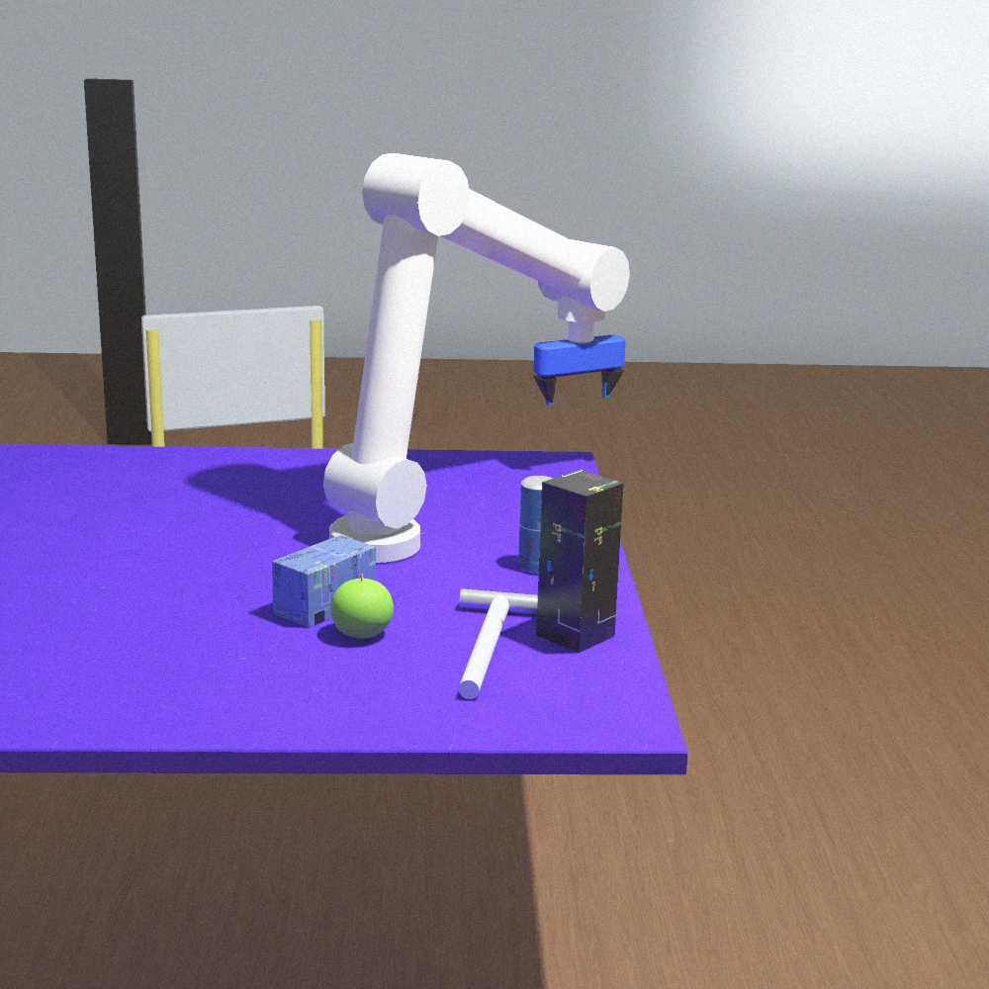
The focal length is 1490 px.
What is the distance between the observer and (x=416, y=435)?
5.405 m

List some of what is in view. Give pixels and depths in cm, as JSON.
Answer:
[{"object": "box", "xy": [579, 559], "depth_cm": 184.0}]

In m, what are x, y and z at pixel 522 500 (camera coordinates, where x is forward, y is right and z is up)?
(2.091, 0.040, -0.009)

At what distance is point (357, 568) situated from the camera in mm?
1978

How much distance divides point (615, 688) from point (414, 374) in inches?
22.92

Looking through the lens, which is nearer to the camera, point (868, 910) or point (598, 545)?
point (598, 545)

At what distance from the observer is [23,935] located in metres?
2.600

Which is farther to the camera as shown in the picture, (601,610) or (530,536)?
(530,536)

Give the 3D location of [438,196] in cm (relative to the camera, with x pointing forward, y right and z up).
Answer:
(204.0, -7.7, 40.9)

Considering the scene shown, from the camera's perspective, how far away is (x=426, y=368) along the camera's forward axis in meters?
6.306

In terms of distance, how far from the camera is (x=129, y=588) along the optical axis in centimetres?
203.4

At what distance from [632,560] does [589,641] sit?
96.27 inches

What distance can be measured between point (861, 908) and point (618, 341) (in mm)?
1152

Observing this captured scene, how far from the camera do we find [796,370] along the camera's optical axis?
643.1 cm

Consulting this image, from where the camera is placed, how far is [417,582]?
6.830 feet

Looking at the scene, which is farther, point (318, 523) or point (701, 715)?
point (701, 715)

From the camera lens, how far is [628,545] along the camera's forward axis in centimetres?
442.9

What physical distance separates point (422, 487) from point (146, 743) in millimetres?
659
